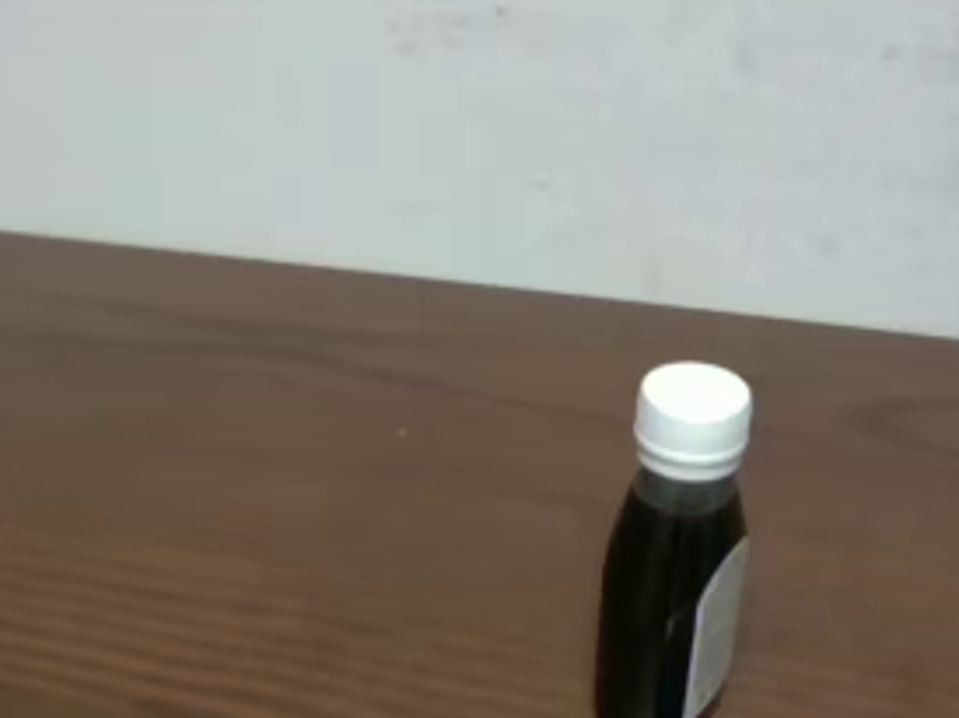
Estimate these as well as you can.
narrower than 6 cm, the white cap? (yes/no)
Yes.
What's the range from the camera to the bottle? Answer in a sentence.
I'd estimate 31.1 cm.
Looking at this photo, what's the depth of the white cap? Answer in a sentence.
It's 29.4 cm away.
